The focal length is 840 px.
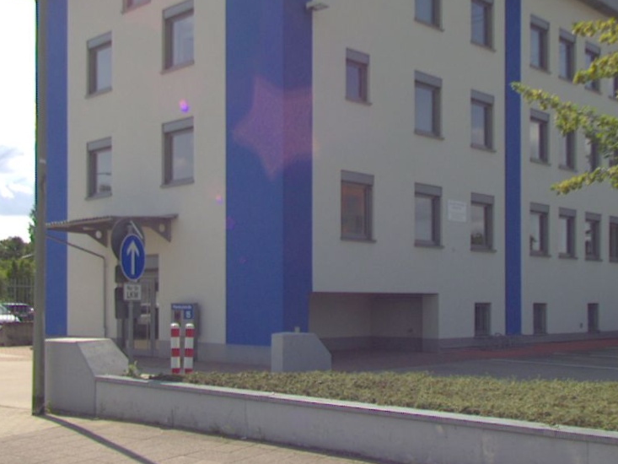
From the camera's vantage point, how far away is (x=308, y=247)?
1999cm

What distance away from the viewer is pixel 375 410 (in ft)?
24.2

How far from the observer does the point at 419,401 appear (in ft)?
24.3

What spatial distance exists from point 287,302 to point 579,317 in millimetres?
14882

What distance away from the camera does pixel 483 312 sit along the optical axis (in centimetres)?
2604

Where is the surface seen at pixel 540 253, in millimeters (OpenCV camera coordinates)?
(7613, 732, 28429)

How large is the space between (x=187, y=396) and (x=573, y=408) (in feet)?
13.6

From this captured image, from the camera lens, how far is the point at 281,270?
19396 millimetres

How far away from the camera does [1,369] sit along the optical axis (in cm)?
1784

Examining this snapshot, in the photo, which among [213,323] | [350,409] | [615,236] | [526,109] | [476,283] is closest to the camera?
[350,409]

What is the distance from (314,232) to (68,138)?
990 centimetres

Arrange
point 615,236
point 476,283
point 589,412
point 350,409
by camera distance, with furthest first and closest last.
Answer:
point 615,236 > point 476,283 > point 350,409 > point 589,412

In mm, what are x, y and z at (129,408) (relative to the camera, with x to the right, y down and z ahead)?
(-2129, 2028, 9738)

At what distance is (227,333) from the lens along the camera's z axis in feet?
67.3

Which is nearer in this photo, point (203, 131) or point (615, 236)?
point (203, 131)

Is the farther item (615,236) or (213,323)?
(615,236)

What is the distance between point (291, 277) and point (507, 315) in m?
9.85

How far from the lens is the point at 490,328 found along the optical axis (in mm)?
26018

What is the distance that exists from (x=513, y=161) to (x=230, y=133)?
34.9ft

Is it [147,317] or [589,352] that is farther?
[147,317]

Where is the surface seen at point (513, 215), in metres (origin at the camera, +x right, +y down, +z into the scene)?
(6.44, -0.47, 27.24)

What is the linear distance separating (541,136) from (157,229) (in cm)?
1406

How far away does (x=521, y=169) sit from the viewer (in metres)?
27.7
